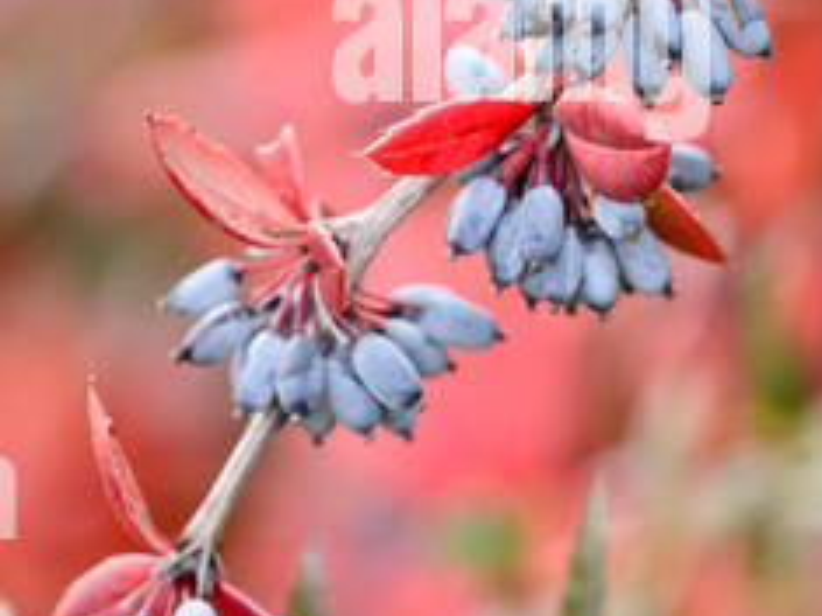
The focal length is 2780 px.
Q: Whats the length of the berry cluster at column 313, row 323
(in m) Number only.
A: 0.038
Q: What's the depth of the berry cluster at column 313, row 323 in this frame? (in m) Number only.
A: 0.295
